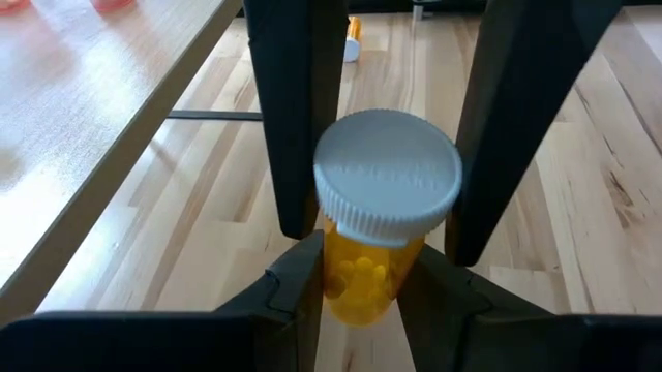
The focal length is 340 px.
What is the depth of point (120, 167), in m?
0.117
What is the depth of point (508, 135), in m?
0.062
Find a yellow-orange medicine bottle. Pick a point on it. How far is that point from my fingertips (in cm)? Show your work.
Where the fingertips would meet: at (364, 247), depth ~ 11.0 cm
Yellow-orange medicine bottle: at (387, 168), depth ~ 6.5 cm
Forward = object depth - fingertip depth = 6.5 - 11.0 = -4.5 cm
Right of the fingertips ~ 0.0 cm
Down from the fingertips ~ -2.3 cm
Distance = sqrt(forward**2 + right**2 + down**2) = sqrt((-4.5)**2 + 0.0**2 + (-2.3)**2) = 5.1 cm
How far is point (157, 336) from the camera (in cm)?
3.4
